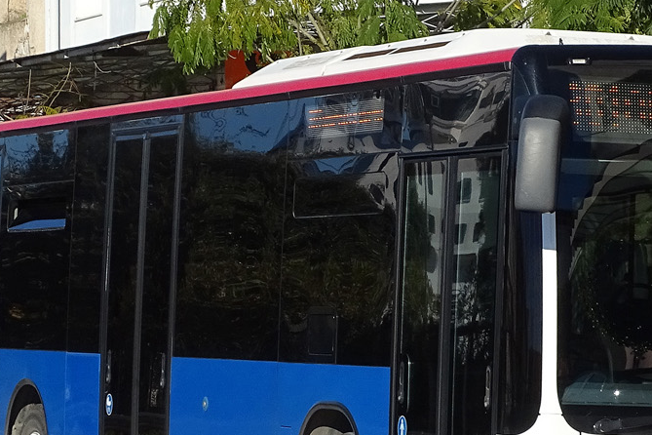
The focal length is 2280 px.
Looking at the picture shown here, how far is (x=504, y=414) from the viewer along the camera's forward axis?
34.6 ft

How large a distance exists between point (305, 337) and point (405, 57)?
162 centimetres

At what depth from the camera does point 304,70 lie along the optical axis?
43.6 feet

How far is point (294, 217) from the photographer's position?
12698 mm

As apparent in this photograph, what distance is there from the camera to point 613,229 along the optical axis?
10.5 m

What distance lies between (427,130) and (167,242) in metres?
3.12

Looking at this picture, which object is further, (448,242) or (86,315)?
(86,315)

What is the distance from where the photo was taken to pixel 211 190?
13633 millimetres

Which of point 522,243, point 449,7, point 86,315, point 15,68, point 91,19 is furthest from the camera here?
point 91,19

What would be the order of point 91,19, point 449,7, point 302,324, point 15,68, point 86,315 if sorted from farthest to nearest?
point 91,19 → point 15,68 → point 449,7 → point 86,315 → point 302,324

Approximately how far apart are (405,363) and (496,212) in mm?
1066

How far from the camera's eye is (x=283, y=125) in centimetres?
1291

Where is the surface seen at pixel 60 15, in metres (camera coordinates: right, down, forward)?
(-3.69, -2.82, 32.02)

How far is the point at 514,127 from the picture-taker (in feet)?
34.9

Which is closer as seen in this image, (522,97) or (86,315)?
(522,97)

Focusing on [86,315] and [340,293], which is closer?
[340,293]

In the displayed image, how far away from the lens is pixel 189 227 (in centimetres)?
1386

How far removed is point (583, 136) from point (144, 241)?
14.9ft

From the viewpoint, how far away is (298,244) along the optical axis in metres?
12.6

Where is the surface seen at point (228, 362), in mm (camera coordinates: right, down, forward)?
(-565, 840, 13283)

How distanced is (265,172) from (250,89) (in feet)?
1.98

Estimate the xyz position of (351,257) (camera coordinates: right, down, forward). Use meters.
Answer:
(0.13, 0.21, 12.02)

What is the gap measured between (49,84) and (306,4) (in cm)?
747
